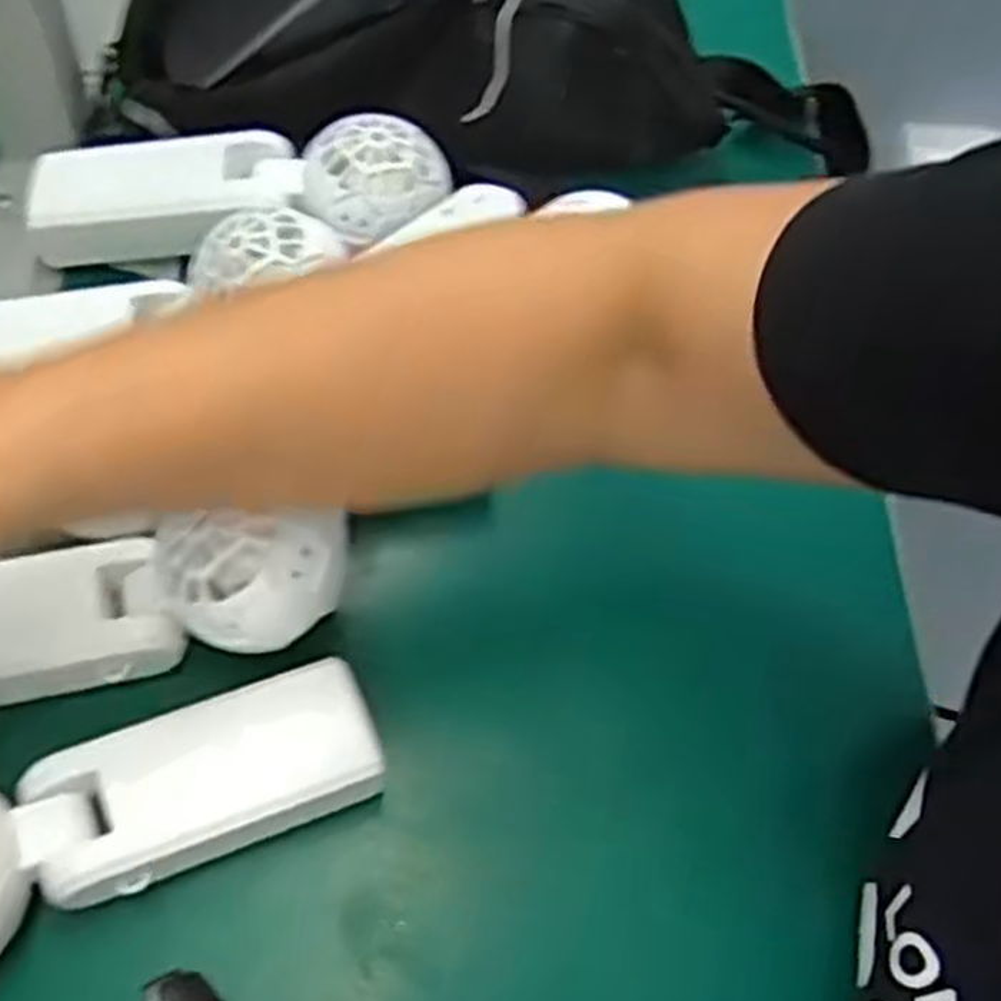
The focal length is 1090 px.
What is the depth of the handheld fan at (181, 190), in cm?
44.9
